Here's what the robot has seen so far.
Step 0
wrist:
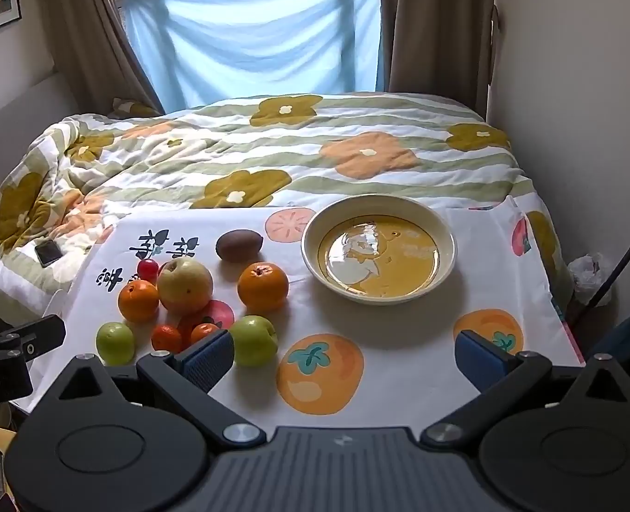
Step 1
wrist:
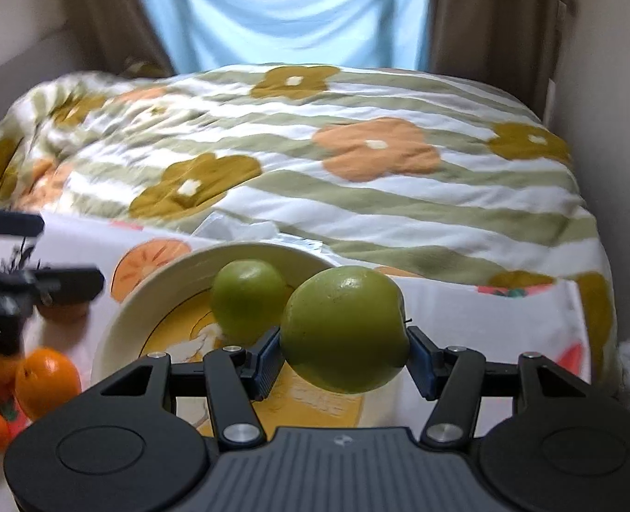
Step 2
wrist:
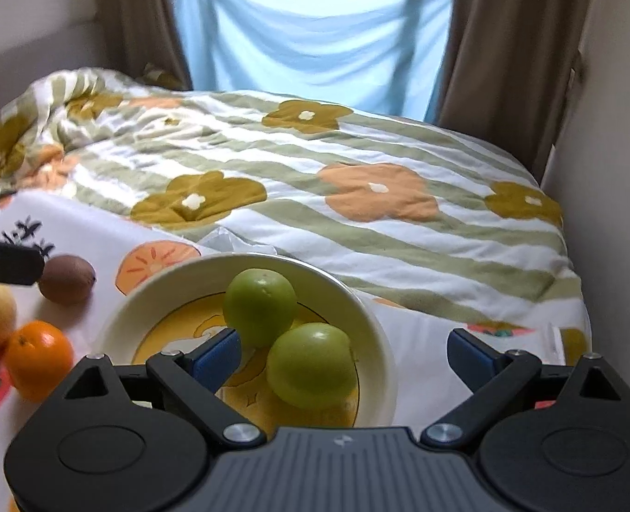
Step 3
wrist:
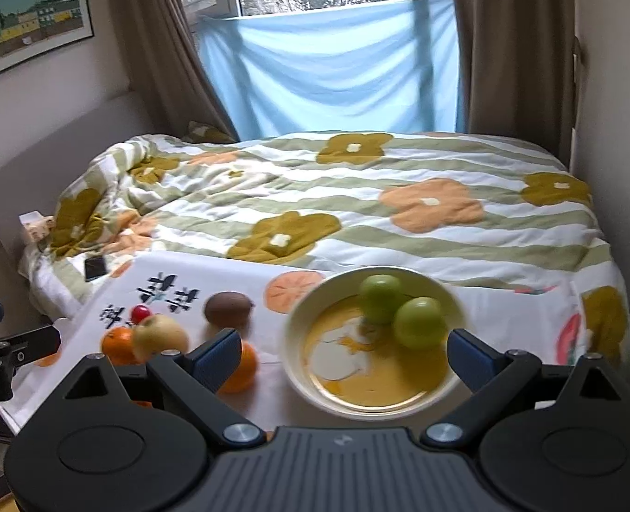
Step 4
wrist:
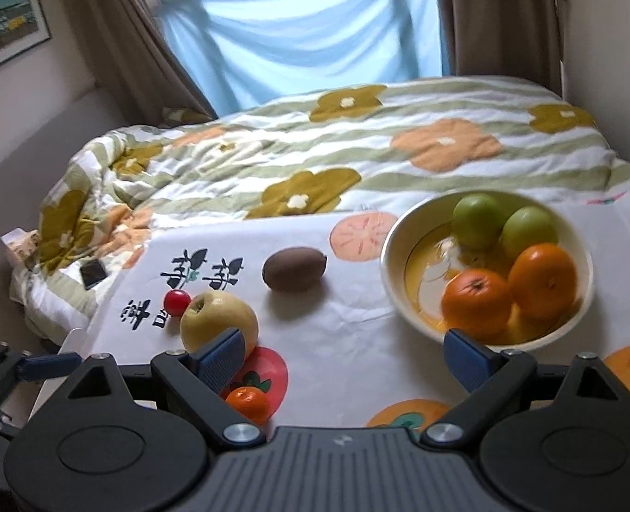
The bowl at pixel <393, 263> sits 31.6 centimetres from the camera.
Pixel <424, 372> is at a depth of 25.7 centimetres.
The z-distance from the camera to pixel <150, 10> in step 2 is 124.4 centimetres.
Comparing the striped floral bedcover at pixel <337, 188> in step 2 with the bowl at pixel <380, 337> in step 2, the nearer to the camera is the bowl.
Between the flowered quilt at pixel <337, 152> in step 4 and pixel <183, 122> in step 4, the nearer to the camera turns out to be the flowered quilt at pixel <337, 152> in step 4.
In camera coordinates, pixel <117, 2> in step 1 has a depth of 111.5 centimetres.
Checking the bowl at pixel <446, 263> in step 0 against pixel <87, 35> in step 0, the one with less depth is the bowl at pixel <446, 263> in step 0.
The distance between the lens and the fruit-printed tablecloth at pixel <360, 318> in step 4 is 31.3 centimetres.
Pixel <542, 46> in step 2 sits 87.8 centimetres from the camera.
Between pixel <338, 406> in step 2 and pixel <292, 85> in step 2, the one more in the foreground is pixel <338, 406> in step 2.
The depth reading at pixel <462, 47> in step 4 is 114.7 centimetres.
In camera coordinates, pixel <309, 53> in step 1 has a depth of 132.9 centimetres.
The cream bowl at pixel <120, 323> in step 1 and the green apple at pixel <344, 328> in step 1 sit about 19.0 centimetres from each other.
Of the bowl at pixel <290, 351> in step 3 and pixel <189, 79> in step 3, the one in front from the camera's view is the bowl at pixel <290, 351> in step 3.
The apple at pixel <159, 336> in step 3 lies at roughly 36.2 centimetres from the camera.
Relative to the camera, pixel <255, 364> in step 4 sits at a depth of 30.8 centimetres.
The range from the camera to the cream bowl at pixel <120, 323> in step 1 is 22.2 centimetres.
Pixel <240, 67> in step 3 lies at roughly 160.6 centimetres from the camera.
